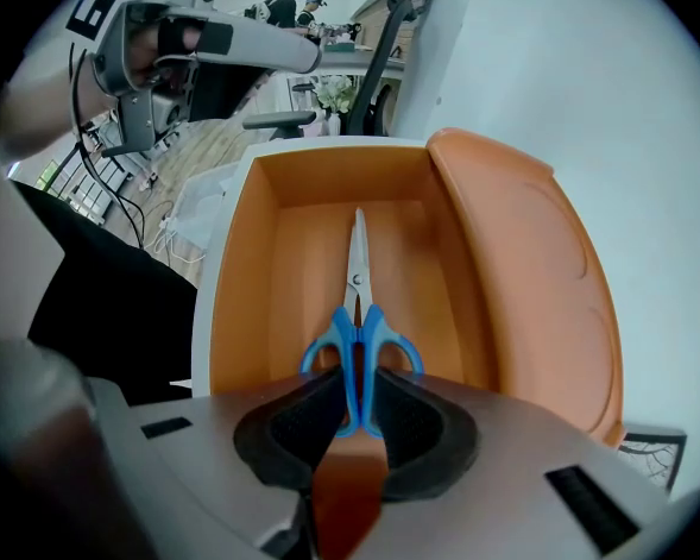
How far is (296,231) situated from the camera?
0.158 metres

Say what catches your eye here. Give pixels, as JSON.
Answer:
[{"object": "container", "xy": [244, 294]}]

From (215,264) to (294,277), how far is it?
0.062 meters

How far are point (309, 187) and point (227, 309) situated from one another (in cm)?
12.1

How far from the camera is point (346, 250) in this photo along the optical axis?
0.149 metres

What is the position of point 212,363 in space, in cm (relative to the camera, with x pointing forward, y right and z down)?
(7.5, -7.0, 4.2)

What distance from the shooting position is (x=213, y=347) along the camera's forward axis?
7.7 centimetres

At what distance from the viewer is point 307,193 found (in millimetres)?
155

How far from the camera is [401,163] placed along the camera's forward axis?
131mm

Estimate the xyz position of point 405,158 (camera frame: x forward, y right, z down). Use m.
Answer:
(0.127, 0.045, -0.100)

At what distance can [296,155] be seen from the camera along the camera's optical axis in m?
0.123

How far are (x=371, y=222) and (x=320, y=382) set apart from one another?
132 millimetres

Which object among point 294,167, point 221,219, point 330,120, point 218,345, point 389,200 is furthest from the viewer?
point 330,120

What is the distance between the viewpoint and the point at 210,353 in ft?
0.248

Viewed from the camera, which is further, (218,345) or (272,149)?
(272,149)

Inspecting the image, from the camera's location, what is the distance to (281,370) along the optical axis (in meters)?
0.121

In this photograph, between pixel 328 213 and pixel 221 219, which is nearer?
pixel 221 219

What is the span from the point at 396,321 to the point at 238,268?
11.4cm
